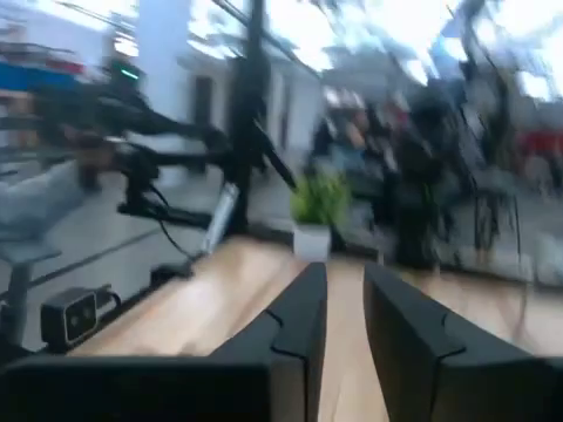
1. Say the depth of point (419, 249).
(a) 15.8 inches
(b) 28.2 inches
(b) 28.2 inches
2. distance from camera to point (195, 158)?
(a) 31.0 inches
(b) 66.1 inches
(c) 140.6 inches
(a) 31.0 inches
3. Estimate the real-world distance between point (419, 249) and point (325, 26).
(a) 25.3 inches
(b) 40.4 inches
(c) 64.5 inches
(c) 64.5 inches
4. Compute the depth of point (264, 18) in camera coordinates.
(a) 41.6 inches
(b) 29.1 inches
(b) 29.1 inches
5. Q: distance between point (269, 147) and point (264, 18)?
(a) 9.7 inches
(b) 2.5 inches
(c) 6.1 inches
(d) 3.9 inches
(a) 9.7 inches
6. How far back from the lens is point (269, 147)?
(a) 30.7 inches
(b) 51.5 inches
(a) 30.7 inches
